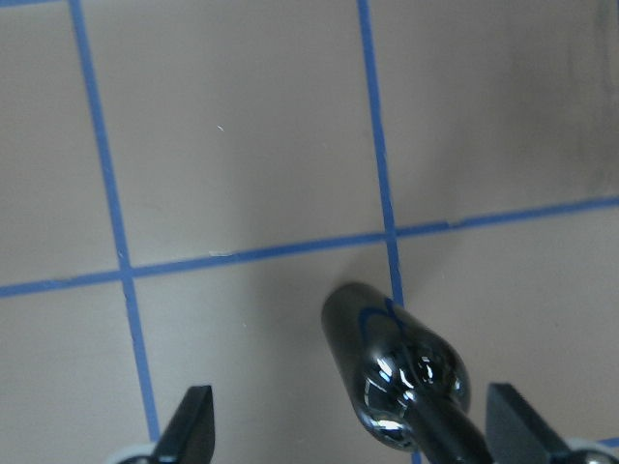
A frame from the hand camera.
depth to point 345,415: 42.5 cm
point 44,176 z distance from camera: 38.6 cm
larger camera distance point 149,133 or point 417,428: point 149,133
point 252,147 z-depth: 39.7 cm
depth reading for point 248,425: 41.9 cm
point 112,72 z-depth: 38.3 cm
